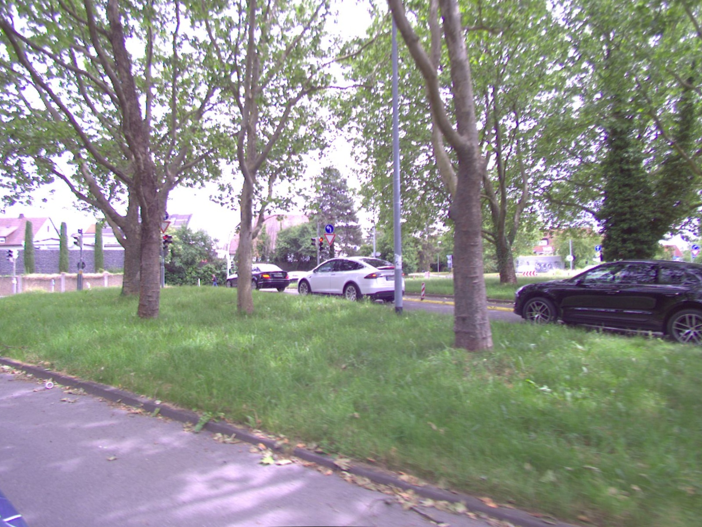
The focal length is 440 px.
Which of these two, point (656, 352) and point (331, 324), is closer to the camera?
point (656, 352)

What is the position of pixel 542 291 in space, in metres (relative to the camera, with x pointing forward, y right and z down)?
(10.71, 4.53, 0.65)

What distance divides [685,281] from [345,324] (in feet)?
21.1

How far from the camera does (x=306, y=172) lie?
14.7 m

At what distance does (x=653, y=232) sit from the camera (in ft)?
71.4

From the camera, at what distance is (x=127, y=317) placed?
975 cm

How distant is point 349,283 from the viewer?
15.4m

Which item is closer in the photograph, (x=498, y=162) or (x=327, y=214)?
(x=498, y=162)

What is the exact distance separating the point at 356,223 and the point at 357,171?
35388 mm

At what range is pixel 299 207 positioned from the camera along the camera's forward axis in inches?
493

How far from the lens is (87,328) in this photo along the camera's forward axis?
7.99 meters

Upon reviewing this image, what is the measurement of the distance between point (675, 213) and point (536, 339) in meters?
18.7

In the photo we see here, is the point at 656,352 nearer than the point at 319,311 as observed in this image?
Yes

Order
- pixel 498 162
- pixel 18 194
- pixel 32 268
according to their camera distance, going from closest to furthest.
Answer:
pixel 18 194
pixel 498 162
pixel 32 268

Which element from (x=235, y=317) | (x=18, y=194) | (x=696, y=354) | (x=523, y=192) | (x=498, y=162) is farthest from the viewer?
(x=523, y=192)

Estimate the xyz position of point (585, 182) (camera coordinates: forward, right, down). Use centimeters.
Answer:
(2908, 1496, -503)

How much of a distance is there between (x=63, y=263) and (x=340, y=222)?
32.2 metres

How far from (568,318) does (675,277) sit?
7.22ft

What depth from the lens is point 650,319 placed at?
8.82m

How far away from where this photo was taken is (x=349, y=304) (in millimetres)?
12247

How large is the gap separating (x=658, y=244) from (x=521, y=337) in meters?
18.9

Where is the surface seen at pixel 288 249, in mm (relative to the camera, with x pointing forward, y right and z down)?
(50727, -7294, -1571)

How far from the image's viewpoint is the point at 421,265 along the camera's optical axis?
74943 mm
